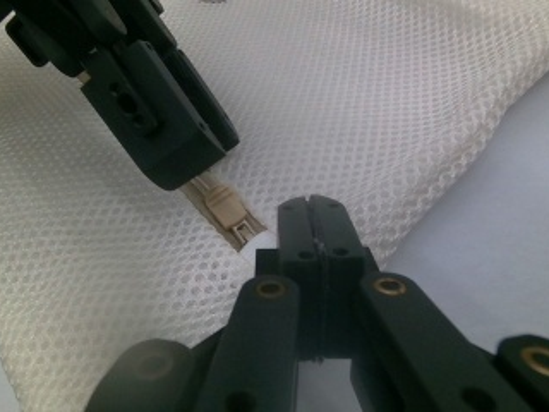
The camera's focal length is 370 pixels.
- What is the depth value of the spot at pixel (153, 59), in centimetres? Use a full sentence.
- The spot at pixel (153, 59) has a depth from the camera of 8.3 centimetres.
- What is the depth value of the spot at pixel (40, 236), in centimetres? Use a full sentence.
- The spot at pixel (40, 236) has a depth from the camera of 11.0 centimetres.
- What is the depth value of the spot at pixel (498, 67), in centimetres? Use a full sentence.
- The spot at pixel (498, 67) has a depth from the camera of 15.6 centimetres.
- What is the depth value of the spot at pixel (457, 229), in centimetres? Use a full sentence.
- The spot at pixel (457, 229) has a depth from the camera of 13.3 centimetres.
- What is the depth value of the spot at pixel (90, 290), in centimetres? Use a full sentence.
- The spot at pixel (90, 290) has a depth from the camera of 9.8 centimetres.
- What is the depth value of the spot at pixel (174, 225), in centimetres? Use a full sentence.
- The spot at pixel (174, 225) has a depth from the camera of 11.4 centimetres.
